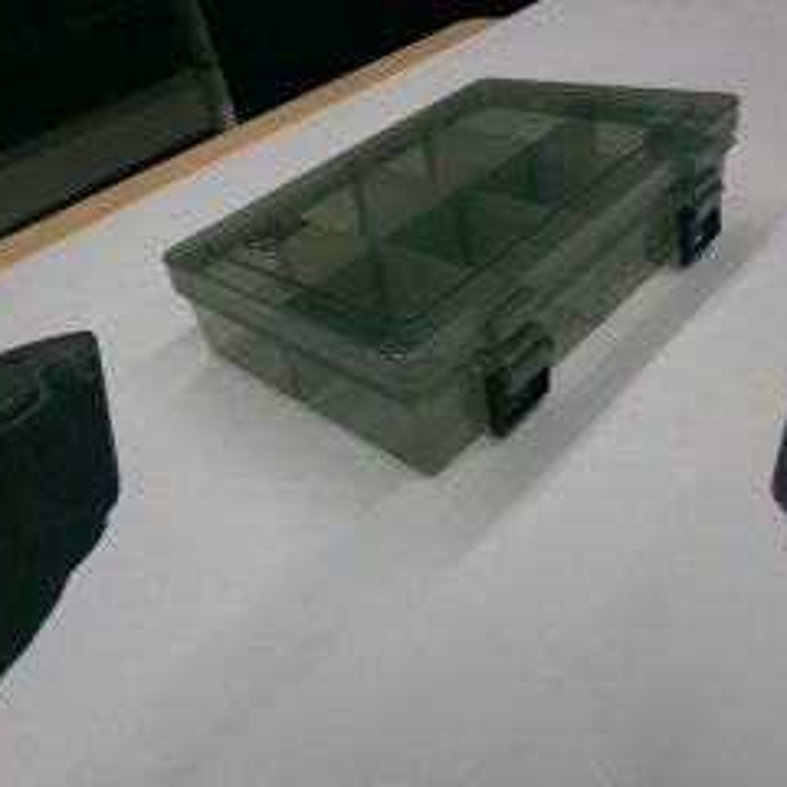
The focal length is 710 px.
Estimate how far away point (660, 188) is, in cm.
25.5
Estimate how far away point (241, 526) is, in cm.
22.2
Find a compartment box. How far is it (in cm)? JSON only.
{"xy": [411, 280], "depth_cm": 24.5}
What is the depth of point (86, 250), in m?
0.40
